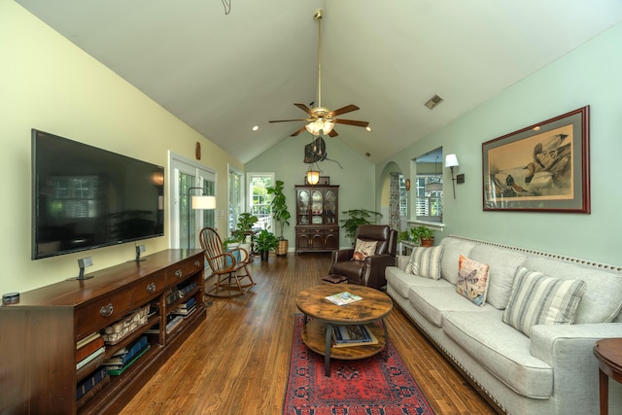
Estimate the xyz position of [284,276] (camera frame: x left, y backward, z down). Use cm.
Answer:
(51, -506, 131)

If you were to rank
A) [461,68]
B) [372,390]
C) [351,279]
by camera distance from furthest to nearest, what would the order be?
[351,279]
[461,68]
[372,390]

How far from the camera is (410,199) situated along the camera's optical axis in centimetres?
533

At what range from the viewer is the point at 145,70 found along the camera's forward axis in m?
2.53

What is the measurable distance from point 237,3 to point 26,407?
3.24m

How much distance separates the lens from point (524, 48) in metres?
2.26

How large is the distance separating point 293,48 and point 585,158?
344cm

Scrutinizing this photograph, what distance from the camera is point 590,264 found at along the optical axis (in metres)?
1.93

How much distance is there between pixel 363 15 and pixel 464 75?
1307 mm

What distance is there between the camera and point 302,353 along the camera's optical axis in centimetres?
241

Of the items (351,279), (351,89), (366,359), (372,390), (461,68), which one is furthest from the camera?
(351,89)

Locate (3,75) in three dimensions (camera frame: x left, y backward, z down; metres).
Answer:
(1.74, -1.51, -0.75)

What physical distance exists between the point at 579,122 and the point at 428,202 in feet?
17.1

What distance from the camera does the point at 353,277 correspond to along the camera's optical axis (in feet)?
12.7

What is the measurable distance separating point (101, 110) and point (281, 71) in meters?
2.63

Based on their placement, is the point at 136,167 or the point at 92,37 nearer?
the point at 92,37

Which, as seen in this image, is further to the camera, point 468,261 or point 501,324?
point 468,261

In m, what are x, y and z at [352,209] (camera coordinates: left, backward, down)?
(-1.25, -8.03, 0.06)

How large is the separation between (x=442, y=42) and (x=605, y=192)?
77.2 inches

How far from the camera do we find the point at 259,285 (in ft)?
14.8

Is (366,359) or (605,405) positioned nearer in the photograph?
(605,405)

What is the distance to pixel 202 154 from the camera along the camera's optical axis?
4.53 metres

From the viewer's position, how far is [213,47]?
9.26 ft
